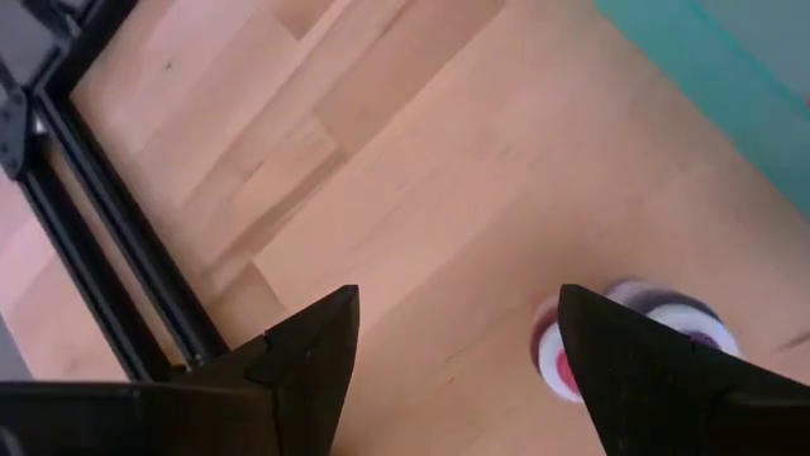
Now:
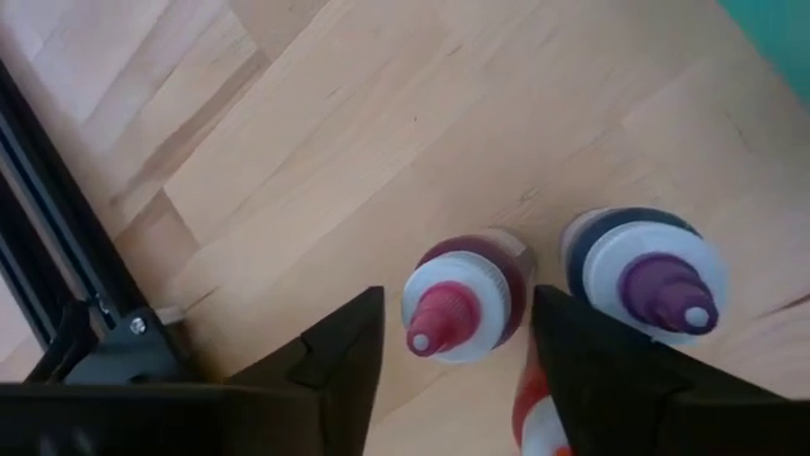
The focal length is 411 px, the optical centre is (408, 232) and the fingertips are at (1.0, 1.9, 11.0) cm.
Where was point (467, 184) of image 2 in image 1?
[520, 255]
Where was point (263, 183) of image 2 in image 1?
[344, 257]
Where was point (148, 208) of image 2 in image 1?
[238, 278]
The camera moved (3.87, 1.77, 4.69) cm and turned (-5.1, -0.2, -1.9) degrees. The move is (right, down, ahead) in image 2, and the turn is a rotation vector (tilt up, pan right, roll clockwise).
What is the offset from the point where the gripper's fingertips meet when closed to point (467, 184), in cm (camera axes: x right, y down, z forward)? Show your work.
Match in image 1: (520, 255)
Lens distortion: small
Without the rotation = (520, 255) rotated by (5.1, 0.2, 1.9) degrees = (521, 222)
Parallax in x = 521 - 467 = 54 px
Pixels from centre = 521 - 408 = 113 px
Depth = (focal length * move right - pixels from centre * move ahead) / parallax = (411 * 3.87 - 113 * 4.69) / 54 = (1590.57 - 529.97) / 54 = 1060.6 / 54 = 19.6 cm
Right of the camera = (x - centre x) * depth / focal length = (467 - 408) * 19.6 / 411 = 2.8 cm
Down from the camera = (y - centre y) * depth / focal length = (184 - 232) * 19.6 / 411 = -2.3 cm
Offset = (right, down, depth) - fingertips = (2.8, -2.3, 19.6) - (1.0, 1.9, 11.0) = (1.8, -4.2, 8.6) cm
Between the fingers? no
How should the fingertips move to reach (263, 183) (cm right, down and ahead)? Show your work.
Match in image 1: (344, 257)
Lens distortion: small
Without the rotation = (344, 257) rotated by (5.1, 0.2, 1.9) degrees = (345, 218)
Parallax in x = 345 - 263 = 82 px
Pixels from centre = 345 - 408 = -63 px
Depth = (focal length * move right - pixels from centre * move ahead) / parallax = (411 * 3.87 - (-63) * 4.69) / 82 = (1590.57 - (-295.47)) / 82 = 1886.04 / 82 = 23.0 cm
Right of the camera = (x - centre x) * depth / focal length = (263 - 408) * 23.0 / 411 = -8.1 cm
Down from the camera = (y - centre y) * depth / focal length = (183 - 232) * 23.0 / 411 = -2.7 cm
Offset = (right, down, depth) - fingertips = (-8.1, -2.7, 23.0) - (1.0, 1.9, 11.0) = (-9.1, -4.6, 12.0) cm
Between the fingers? no
